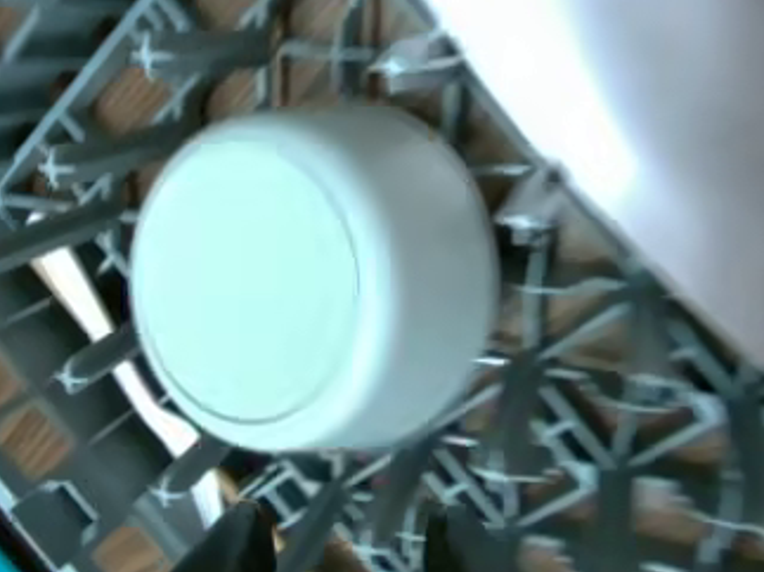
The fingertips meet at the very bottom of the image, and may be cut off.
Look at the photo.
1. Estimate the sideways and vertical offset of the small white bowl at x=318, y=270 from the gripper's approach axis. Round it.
Left: 1 centimetre / down: 2 centimetres.
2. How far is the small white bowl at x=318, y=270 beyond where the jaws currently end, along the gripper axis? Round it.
13 centimetres.
